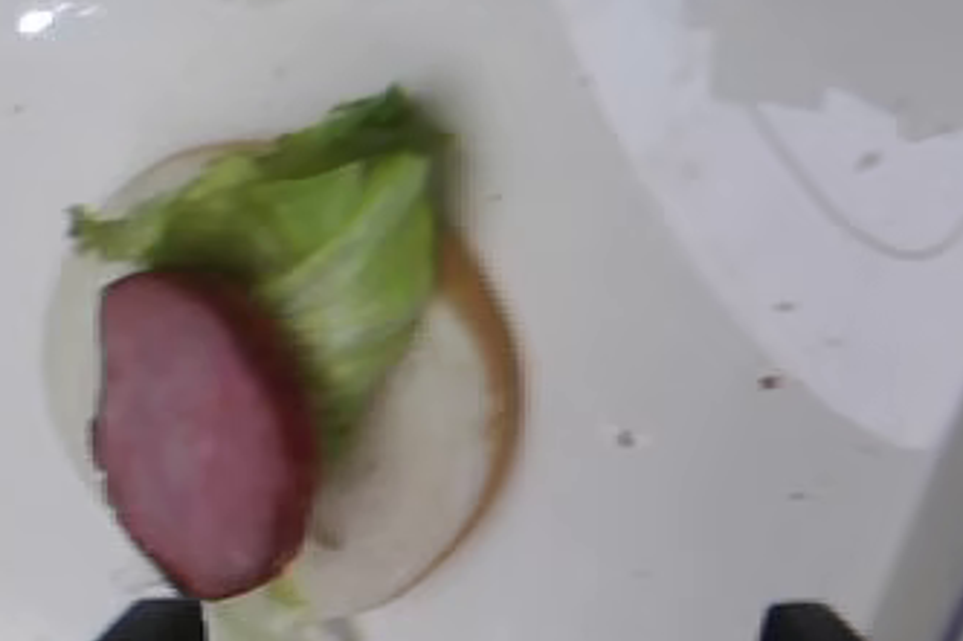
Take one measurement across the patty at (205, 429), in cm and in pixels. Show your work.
Actual size: about 5.6 cm
Opposite edges: (205, 285), (205, 598)
Size in the image = 598 - 285 = 313 px
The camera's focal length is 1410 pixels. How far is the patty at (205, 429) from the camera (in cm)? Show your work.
Depth = focal length * actual size / size in the image = 1410 * 5.6 / 313 = 25.2 cm
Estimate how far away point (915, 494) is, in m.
0.245
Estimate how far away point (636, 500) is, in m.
0.262
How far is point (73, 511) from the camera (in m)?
0.306
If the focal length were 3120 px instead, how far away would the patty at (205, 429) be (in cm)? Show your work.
Depth = focal length * actual size / size in the image = 3120 * 5.6 / 313 = 55.8 cm
